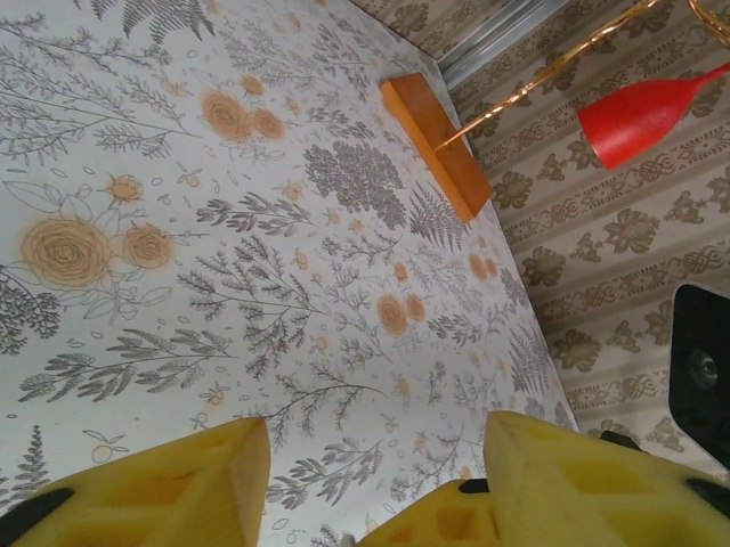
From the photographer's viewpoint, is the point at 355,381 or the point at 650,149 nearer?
the point at 355,381

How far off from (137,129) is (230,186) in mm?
71

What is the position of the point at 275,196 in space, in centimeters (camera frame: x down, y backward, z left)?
(-6.3, -35.9, 7.6)

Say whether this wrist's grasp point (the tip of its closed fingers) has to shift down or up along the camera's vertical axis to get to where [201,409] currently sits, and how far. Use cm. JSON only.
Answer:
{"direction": "down", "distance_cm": 4.3}

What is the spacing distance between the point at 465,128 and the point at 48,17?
47.0 cm

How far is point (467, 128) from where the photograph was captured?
0.604 meters

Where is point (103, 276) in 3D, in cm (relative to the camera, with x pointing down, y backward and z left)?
(0.1, -23.9, 14.4)

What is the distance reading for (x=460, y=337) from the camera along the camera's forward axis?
1.598 feet

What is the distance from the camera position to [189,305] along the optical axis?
0.270 meters

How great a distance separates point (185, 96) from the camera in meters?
0.329

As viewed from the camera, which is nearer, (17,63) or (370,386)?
(17,63)

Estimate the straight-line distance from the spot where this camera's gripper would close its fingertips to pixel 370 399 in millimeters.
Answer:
265

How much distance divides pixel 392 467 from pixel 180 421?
0.566 feet

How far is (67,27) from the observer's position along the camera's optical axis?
28.0 centimetres

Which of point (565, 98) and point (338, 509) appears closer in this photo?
point (338, 509)

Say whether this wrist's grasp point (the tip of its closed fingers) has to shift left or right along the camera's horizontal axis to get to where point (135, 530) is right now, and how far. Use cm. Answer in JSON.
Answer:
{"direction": "left", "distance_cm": 3.4}

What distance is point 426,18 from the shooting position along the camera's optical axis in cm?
70.0

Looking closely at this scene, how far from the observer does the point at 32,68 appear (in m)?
0.253

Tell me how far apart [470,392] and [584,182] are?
0.406 m

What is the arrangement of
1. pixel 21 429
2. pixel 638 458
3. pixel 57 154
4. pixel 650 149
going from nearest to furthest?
pixel 638 458 < pixel 21 429 < pixel 57 154 < pixel 650 149

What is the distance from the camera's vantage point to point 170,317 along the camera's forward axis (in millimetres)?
258

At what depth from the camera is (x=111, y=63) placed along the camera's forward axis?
0.962 ft

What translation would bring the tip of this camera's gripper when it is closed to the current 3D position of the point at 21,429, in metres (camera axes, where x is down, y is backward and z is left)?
(0.033, -0.097, 0.152)

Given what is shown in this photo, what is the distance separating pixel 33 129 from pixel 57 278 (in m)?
0.088

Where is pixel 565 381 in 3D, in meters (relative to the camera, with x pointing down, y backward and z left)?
(0.167, -0.691, -0.307)

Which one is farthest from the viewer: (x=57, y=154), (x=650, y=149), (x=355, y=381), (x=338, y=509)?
(x=650, y=149)

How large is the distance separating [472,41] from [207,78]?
0.567 meters
